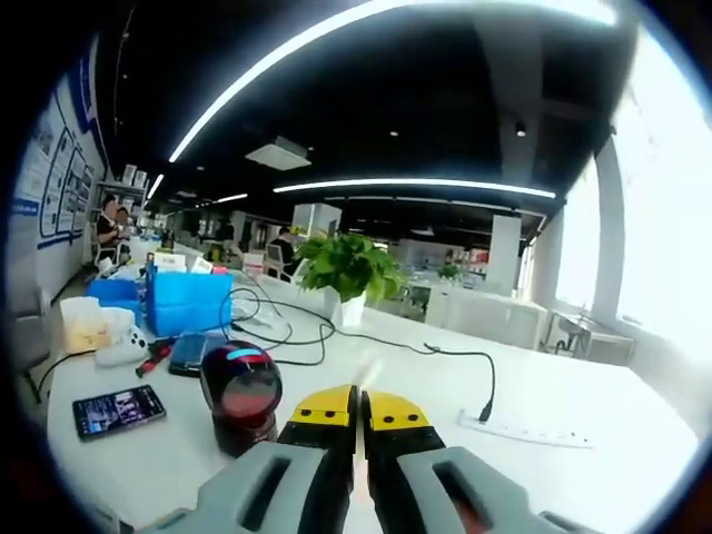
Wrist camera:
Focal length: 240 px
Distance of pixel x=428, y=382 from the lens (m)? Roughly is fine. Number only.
0.5

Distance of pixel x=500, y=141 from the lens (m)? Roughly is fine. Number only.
2.3

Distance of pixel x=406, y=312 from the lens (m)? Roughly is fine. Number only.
4.2

